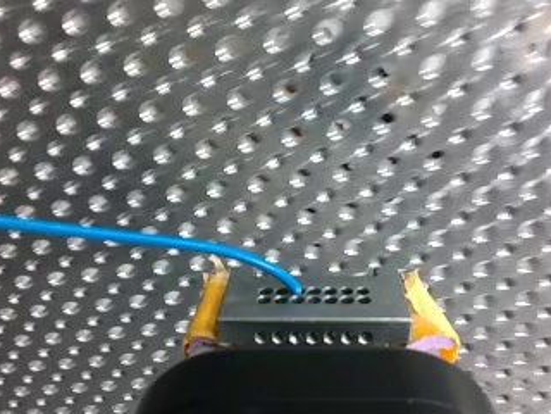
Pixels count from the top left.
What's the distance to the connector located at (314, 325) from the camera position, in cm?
10.9 centimeters
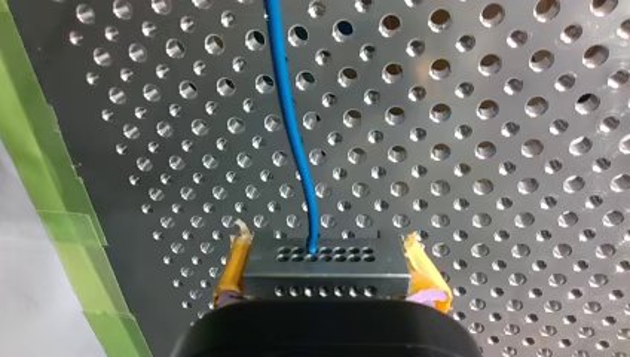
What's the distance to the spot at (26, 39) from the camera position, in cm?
22.4 centimeters
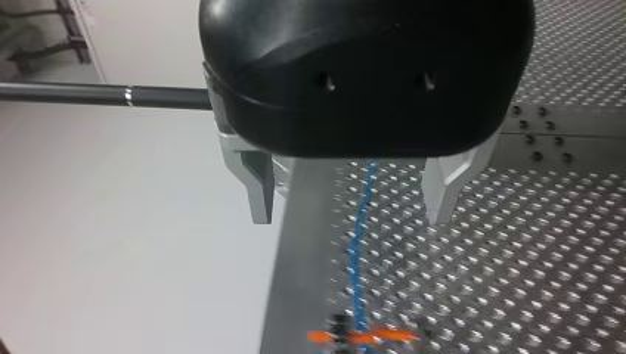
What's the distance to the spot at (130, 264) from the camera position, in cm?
124.0 centimeters
